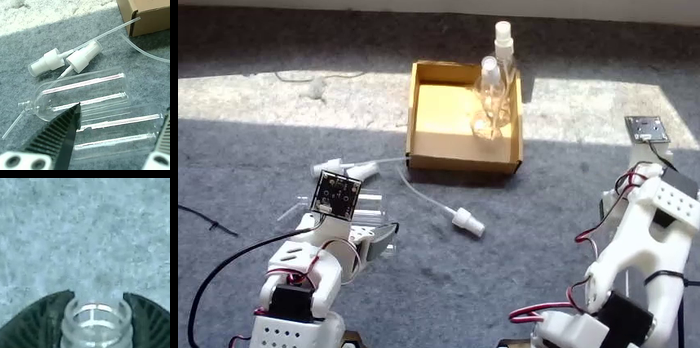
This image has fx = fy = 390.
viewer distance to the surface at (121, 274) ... 16.5 cm
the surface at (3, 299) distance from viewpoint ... 16.7 cm
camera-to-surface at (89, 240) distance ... 16.0 cm
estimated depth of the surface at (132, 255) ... 16.2 cm
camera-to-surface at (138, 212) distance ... 15.7 cm
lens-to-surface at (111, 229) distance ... 15.9 cm
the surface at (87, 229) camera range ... 15.8 cm
